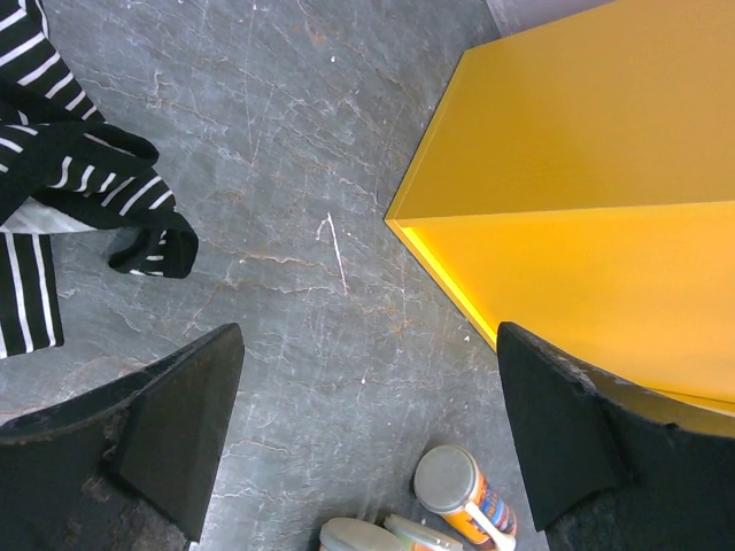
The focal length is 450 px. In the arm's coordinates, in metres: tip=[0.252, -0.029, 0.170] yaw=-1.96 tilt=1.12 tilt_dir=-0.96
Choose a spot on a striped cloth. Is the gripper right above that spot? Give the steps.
Striped cloth: pixel (75, 172)
Where the gripper would land: (157, 305)
Gap right in the picture: about -0.050 m
Gap up in the picture: about 0.064 m
Picture right, in the arm's axes = (cos(yaw), sin(yaw)) = (cos(-1.96), sin(-1.96)) = (-0.379, -0.925)
Picture up, in the arm's axes = (-sin(yaw), cos(yaw)) = (0.925, -0.379)
Move = gap right * picture right + gap up * picture up = -0.050 * (-0.379, -0.925) + 0.064 * (0.925, -0.379) = (0.078, 0.022) m
Target = tip + move = (0.252, -0.029) + (0.078, 0.022) = (0.330, -0.007) m
Distance to move = sqrt(0.078^2 + 0.022^2) = 0.081 m
Lined up (within 0.02 m)? 0.081 >= 0.02, so no
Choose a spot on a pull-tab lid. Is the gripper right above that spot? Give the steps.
Pull-tab lid: pixel (342, 534)
Where the gripper would land: (157, 305)
Gap right in the picture: about 0.123 m
Gap up in the picture: about -0.181 m
Picture right, in the arm's axes = (cos(yaw), sin(yaw)) = (cos(-1.96), sin(-1.96)) = (-0.379, -0.925)
Picture up, in the arm's axes = (-sin(yaw), cos(yaw)) = (0.925, -0.379)
Move = gap right * picture right + gap up * picture up = 0.123 * (-0.379, -0.925) + (-0.181) * (0.925, -0.379) = (-0.214, -0.045) m
Target = tip + move = (0.252, -0.029) + (-0.214, -0.045) = (0.038, -0.074) m
Distance to move = sqrt((-0.214)^2 + (-0.045)^2) = 0.219 m
Lined up (within 0.02 m)? 0.219 >= 0.02, so no
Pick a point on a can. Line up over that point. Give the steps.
Can: pixel (450, 479)
Where the gripper would land: (157, 305)
Gap right in the picture: about 0.255 m
Gap up in the picture: about -0.183 m
Picture right, in the arm's axes = (cos(yaw), sin(yaw)) = (cos(-1.96), sin(-1.96)) = (-0.379, -0.925)
Picture up, in the arm's axes = (-sin(yaw), cos(yaw)) = (0.925, -0.379)
Move = gap right * picture right + gap up * picture up = 0.255 * (-0.379, -0.925) + (-0.183) * (0.925, -0.379) = (-0.266, -0.167) m
Target = tip + move = (0.252, -0.029) + (-0.266, -0.167) = (-0.014, -0.196) m
Distance to move = sqrt((-0.266)^2 + (-0.167)^2) = 0.314 m
Lined up before the move (within 0.02 m)? 0.314 >= 0.02, so no
